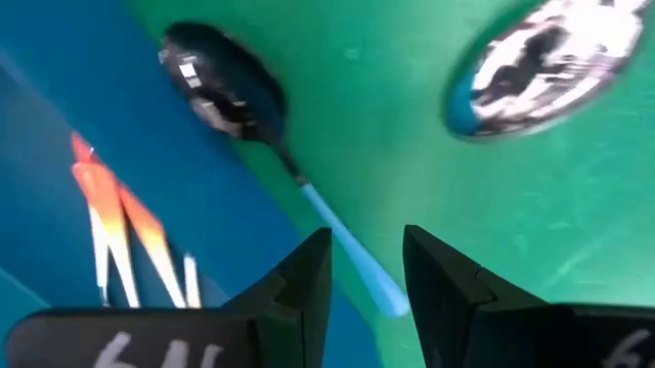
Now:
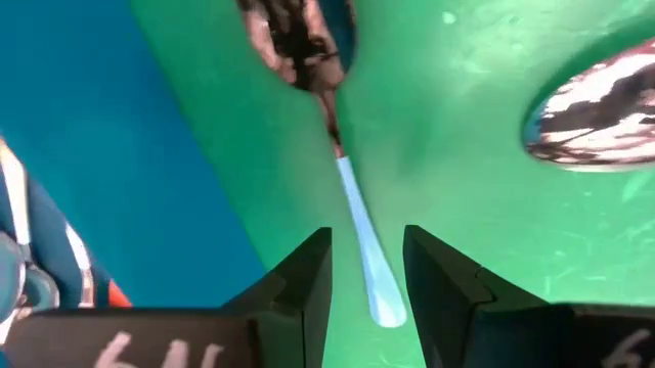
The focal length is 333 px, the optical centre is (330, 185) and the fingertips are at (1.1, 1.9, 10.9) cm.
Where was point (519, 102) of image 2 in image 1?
[436, 91]
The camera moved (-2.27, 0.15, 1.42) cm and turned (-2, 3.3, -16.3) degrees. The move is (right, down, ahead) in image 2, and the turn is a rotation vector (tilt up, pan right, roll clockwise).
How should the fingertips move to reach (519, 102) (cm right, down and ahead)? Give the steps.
Match in image 1: (436, 91)
Lens distortion: small
Without the rotation = (436, 91) rotated by (2, -3.3, 16.3) degrees = (440, 111)
Shift in x = 440 − 519 = -79 px
Pixels from centre = 440 − 330 = 110 px
Depth = (focal length × move right − pixels from centre × move ahead) / shift = (333 × (-2.27) − 110 × 1.42) / (-79) = (-755.91 − 156.2) / (-79) = -912.11 / (-79) = 11.5 cm
Right of the camera = (x − centre x) × depth / focal length = (519 − 330) × 11.5 / 333 = 6.5 cm
Down from the camera = (y − centre y) × depth / focal length = (102 − 185) × 11.5 / 333 = -2.9 cm
Offset = (right, down, depth) − fingertips = (6.5, -2.9, 11.5) − (1.1, 1.9, 10.9) = (5.4, -4.8, 0.6) cm
Would the fingertips close on that exact spot? no
